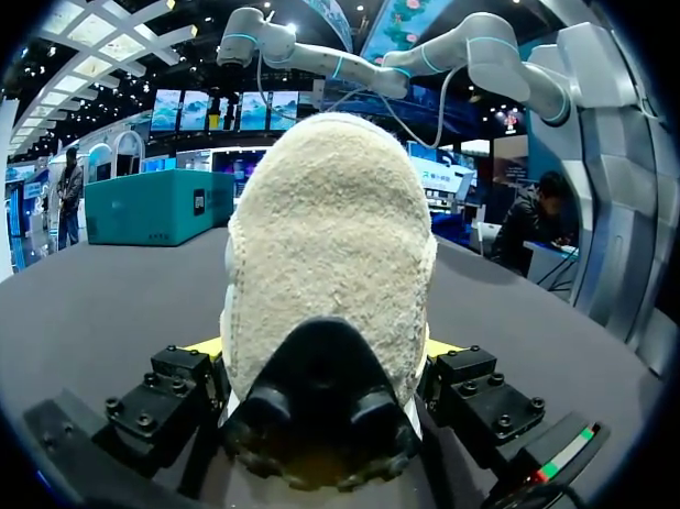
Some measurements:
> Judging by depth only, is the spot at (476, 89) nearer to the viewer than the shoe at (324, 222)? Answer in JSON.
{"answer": false}
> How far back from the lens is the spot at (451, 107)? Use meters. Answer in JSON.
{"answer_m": 3.447}
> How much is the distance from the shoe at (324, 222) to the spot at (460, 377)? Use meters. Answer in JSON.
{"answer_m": 0.066}
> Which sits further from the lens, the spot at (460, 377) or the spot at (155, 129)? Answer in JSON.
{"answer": "spot at (155, 129)"}
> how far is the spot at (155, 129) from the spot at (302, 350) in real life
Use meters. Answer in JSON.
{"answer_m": 6.567}
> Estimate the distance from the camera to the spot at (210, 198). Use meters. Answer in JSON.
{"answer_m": 0.483}
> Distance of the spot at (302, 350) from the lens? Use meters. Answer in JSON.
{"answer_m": 0.050}
